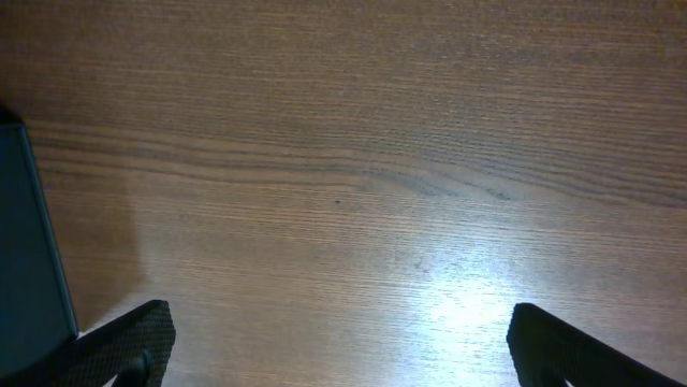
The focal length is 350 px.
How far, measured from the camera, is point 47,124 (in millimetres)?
234

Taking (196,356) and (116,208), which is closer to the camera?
(116,208)

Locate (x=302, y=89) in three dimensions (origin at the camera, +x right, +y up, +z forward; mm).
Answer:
(-24, 64, 218)

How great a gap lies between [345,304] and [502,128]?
0.168 metres

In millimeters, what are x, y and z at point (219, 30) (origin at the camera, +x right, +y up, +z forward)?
(-73, 97, 209)

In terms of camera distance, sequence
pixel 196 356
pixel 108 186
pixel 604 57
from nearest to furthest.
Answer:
pixel 604 57
pixel 108 186
pixel 196 356

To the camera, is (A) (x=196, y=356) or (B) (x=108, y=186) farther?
(A) (x=196, y=356)

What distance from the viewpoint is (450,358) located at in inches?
11.03

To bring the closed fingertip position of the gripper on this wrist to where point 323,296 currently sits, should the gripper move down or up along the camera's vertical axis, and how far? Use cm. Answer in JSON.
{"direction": "down", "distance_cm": 4.5}

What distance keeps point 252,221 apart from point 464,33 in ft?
0.599

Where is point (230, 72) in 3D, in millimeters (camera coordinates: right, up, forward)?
(-69, 74, 217)

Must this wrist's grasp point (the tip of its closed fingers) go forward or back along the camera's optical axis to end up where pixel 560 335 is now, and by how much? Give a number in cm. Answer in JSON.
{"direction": "back", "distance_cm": 2.1}

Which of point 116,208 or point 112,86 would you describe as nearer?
point 112,86

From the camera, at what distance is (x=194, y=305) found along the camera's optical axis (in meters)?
0.276

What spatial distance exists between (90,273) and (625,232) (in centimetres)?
39.6

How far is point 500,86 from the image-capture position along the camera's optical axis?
0.692 feet

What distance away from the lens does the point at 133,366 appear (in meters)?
0.079

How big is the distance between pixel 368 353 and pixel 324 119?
0.622ft

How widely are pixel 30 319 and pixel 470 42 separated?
1.159ft

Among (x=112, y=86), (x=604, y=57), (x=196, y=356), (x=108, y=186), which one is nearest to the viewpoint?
(x=604, y=57)

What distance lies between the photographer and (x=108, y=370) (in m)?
0.070

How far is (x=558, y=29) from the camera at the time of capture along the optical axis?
19.9 cm

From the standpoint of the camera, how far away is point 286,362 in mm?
290

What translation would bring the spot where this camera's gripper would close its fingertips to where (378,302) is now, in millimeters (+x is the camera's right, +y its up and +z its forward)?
(29, -49, 171)

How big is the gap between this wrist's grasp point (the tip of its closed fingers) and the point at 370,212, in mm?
150

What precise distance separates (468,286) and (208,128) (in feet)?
0.705

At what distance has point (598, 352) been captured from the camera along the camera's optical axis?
6.6 centimetres
